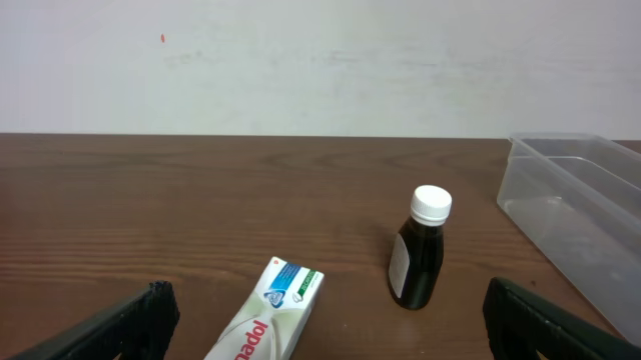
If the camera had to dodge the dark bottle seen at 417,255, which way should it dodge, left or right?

Left.

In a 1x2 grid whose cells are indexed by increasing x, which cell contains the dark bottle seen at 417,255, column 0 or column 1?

Column 1.

